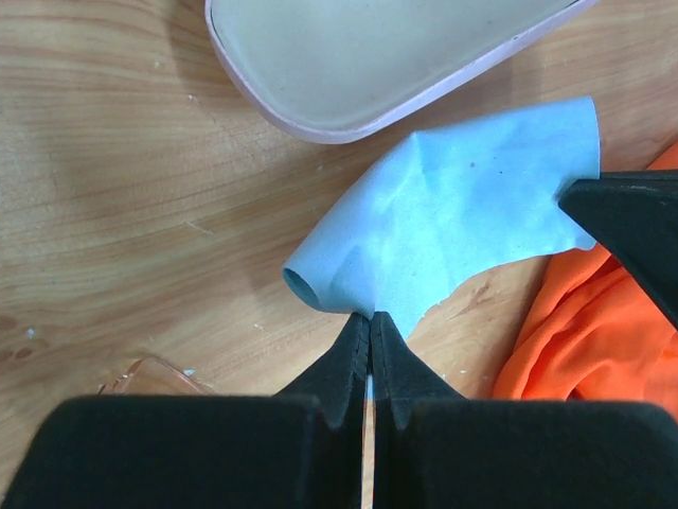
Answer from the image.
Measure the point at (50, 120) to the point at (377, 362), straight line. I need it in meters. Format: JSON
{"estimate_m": 0.109}
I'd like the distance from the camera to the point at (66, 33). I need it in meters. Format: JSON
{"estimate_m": 0.124}
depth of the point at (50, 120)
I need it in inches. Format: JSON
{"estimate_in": 5.1}
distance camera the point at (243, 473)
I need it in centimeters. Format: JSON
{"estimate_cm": 3.1}
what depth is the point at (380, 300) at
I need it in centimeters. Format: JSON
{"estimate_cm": 14.5}
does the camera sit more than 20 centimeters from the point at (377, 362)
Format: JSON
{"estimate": false}
